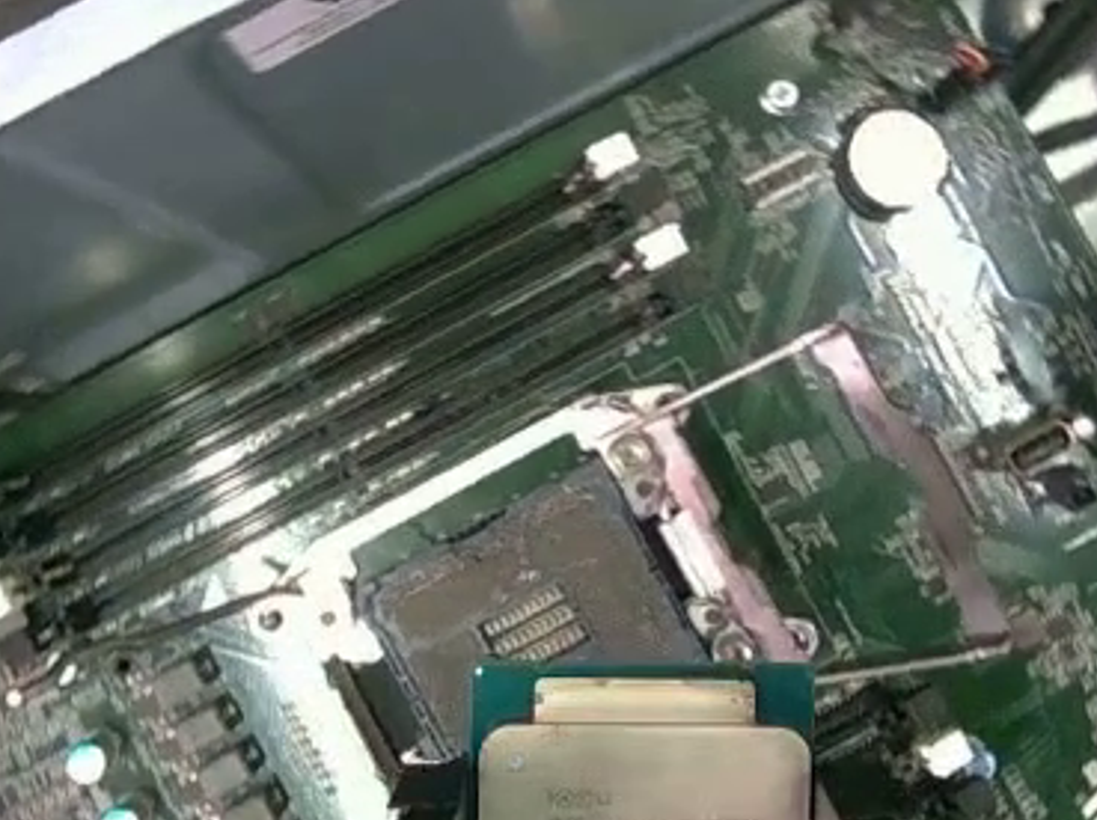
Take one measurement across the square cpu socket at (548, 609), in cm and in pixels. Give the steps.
Physical size ~ 5.7 cm
Edge pixels: (404, 684), (650, 557)
Size in pixels = sqrt((650 - 404)**2 + (684 - 557)**2) = 277 px
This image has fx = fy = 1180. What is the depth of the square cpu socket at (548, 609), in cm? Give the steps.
Distance from the camera = focal length * physical size / size in pixels = 1180 * 5.7 / 277 = 24.3 cm
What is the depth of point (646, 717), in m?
0.148
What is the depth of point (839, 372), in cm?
25.0
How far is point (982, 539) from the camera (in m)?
0.250
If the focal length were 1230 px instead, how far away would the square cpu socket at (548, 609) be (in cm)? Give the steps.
Distance from the camera = focal length * physical size / size in pixels = 1230 * 5.7 / 277 = 25.3 cm
